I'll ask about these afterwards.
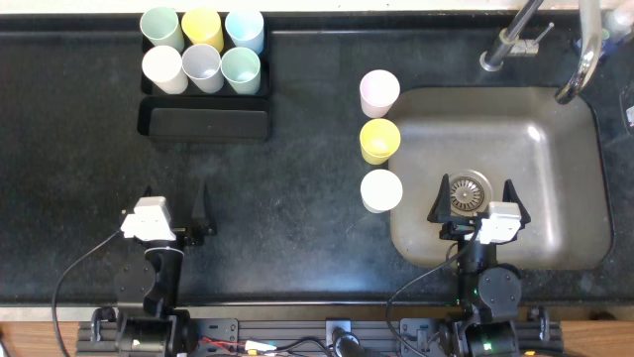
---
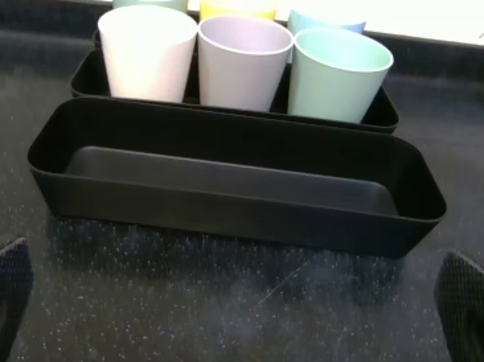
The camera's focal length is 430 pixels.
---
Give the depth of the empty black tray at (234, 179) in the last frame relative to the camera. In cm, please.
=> The empty black tray at (234, 179) in the last frame appears at a camera distance of 35.4 cm.
